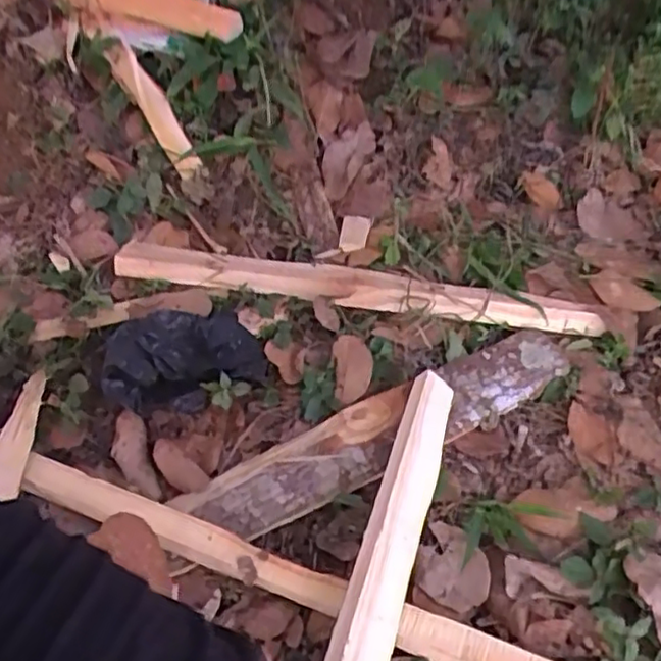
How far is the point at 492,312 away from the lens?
2.870ft

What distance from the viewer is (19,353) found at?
0.816m

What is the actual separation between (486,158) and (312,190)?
30.4 cm

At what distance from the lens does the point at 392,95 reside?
1110 mm

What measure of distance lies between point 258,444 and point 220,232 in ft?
1.160

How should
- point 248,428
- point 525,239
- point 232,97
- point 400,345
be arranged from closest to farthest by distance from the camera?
1. point 248,428
2. point 400,345
3. point 525,239
4. point 232,97

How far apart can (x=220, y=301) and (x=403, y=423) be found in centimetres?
30.3

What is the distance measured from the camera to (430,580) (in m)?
0.651

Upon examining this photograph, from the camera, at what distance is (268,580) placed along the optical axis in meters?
0.630

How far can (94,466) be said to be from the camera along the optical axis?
2.463 ft

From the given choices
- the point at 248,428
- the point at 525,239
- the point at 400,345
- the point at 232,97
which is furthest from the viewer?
the point at 232,97

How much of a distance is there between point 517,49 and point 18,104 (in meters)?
0.781

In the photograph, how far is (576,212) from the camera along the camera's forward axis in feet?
3.324

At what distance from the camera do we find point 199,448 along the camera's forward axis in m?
0.772

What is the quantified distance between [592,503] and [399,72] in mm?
740

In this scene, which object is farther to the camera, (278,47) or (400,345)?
(278,47)

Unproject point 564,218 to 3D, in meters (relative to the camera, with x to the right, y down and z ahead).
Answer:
(0.351, -0.167, 1.000)

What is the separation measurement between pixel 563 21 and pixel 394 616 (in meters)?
0.938

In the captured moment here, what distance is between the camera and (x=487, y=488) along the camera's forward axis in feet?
2.416

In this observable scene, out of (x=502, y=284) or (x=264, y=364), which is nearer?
(x=264, y=364)

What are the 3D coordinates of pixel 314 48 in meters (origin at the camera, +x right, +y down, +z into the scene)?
(-0.027, -0.484, 1.144)

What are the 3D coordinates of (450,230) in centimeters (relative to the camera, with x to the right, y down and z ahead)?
(17.3, -14.5, 96.6)

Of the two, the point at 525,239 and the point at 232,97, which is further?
the point at 232,97
